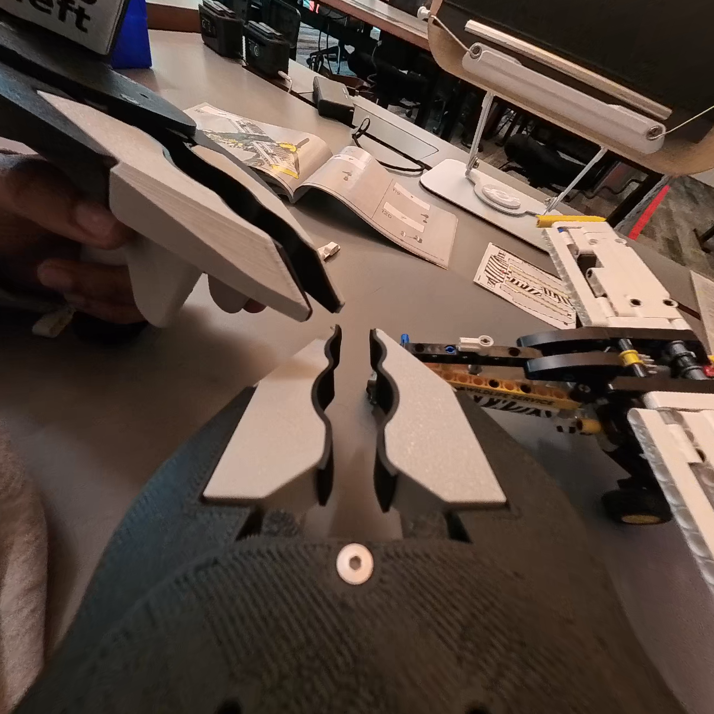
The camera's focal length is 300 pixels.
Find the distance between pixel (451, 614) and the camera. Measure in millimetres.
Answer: Pixel (451, 614) appears at a camera distance of 44 mm.
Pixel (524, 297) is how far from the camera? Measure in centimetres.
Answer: The distance from the camera to pixel (524, 297) is 32.2 cm.
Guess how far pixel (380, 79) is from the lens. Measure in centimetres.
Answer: The camera is separated from pixel (380, 79) by 154.4 cm.
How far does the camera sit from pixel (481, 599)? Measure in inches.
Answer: The range from the camera to pixel (481, 599) is 1.8 in.
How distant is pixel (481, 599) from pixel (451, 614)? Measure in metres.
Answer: Between pixel (451, 614) and pixel (481, 599), the distance is 0.005 m.
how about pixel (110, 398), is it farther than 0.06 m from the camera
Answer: yes
